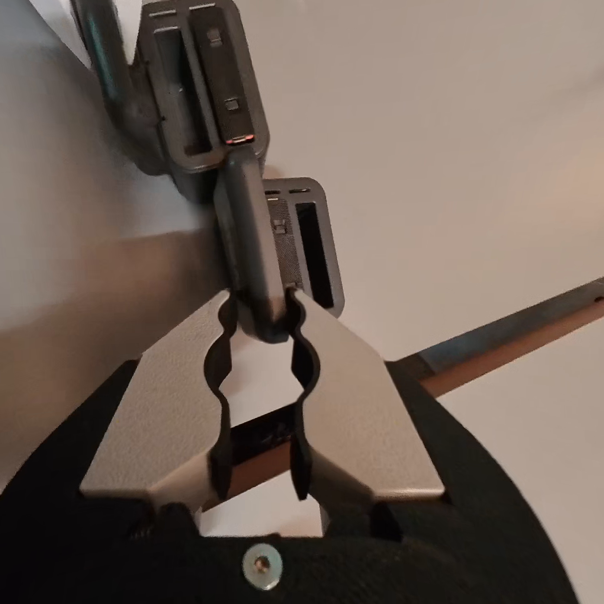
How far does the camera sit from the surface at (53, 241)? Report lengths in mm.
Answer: Estimated at 167 mm.
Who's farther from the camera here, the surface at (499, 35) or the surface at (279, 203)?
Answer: I'd go with the surface at (499, 35).
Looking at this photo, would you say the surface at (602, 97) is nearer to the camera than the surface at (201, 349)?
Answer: no
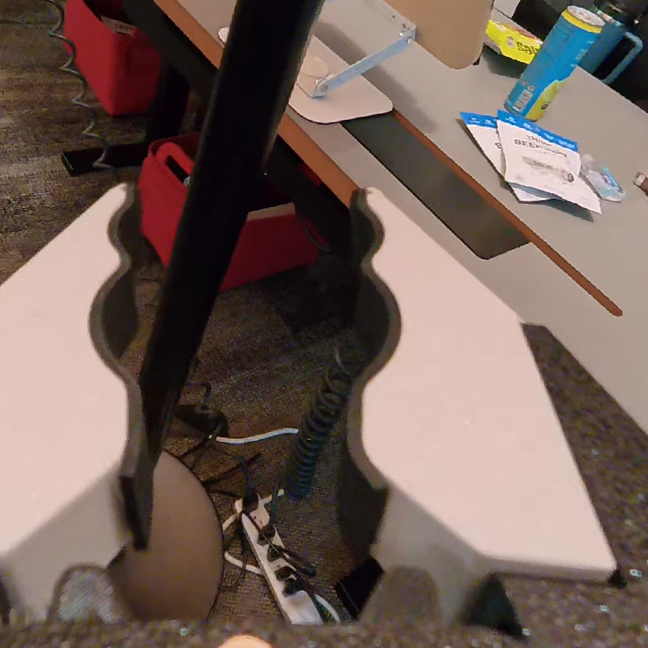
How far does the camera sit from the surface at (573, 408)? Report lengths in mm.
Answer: Estimated at 87 mm.
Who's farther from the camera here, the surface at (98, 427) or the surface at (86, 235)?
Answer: I'd go with the surface at (86, 235).
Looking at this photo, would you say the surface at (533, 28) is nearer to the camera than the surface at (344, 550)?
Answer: no
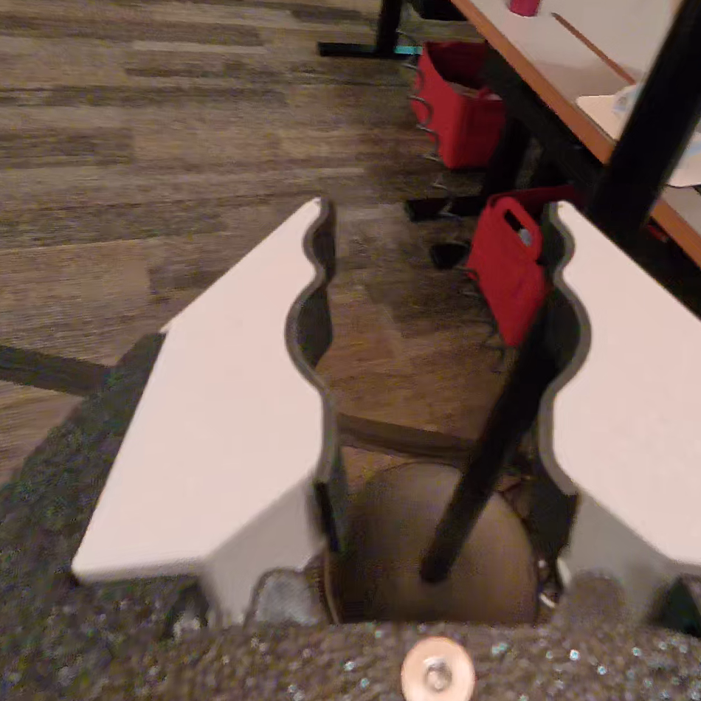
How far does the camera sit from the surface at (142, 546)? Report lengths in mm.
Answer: Estimated at 72 mm.
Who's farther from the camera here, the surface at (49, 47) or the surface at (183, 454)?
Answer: I'd go with the surface at (49, 47).
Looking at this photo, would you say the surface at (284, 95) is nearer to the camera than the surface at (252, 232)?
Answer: no
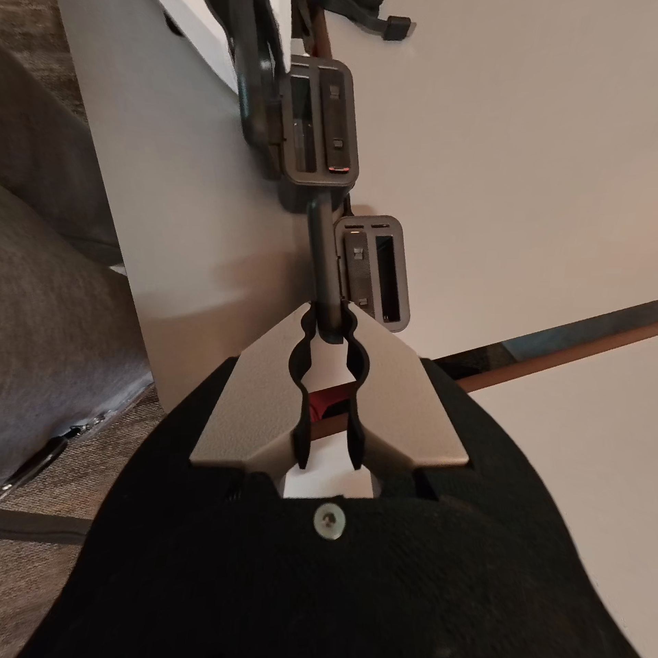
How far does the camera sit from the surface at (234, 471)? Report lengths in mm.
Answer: Estimated at 62 mm.
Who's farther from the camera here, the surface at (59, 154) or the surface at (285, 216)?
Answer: I'd go with the surface at (59, 154).
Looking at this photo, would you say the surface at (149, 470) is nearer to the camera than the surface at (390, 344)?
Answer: yes
